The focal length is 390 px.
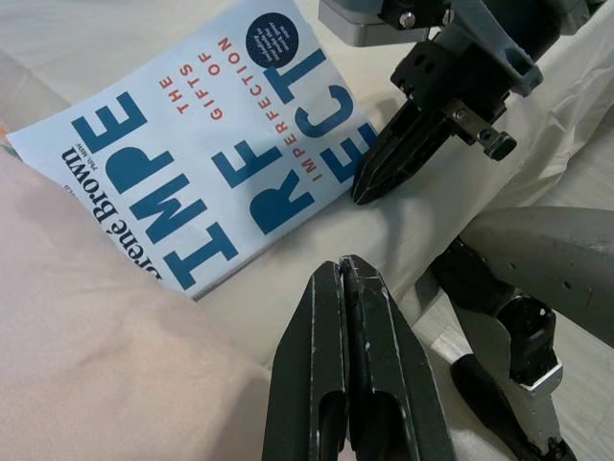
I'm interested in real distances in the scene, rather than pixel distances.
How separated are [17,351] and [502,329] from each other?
398mm

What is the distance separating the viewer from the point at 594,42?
0.35 meters

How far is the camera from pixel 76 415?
0.378 ft

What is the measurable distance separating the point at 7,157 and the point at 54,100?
0.453 feet

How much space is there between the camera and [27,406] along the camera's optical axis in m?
0.11

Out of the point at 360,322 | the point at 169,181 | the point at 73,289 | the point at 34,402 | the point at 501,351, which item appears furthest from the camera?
the point at 501,351

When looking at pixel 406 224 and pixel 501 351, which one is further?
pixel 501 351

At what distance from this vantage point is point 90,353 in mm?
131

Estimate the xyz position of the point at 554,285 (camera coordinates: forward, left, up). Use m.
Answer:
(0.313, -0.198, -0.044)

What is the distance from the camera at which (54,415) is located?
113 millimetres

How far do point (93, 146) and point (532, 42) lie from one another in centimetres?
25.5

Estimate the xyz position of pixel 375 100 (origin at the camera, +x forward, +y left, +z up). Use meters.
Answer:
(0.286, -0.048, 0.097)

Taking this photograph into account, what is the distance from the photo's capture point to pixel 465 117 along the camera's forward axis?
203 mm

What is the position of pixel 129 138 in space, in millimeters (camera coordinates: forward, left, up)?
(244, 113, 59)

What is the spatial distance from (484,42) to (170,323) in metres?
0.19

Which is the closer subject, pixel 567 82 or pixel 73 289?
pixel 73 289

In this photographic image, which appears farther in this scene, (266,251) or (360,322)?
(266,251)

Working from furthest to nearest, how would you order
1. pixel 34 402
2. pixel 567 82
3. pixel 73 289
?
pixel 567 82 > pixel 73 289 > pixel 34 402

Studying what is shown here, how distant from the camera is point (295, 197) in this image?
0.826 ft

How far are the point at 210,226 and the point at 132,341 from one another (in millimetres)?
109

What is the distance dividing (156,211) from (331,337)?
0.19 metres

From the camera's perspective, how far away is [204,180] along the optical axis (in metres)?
0.25

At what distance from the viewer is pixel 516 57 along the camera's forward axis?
186mm
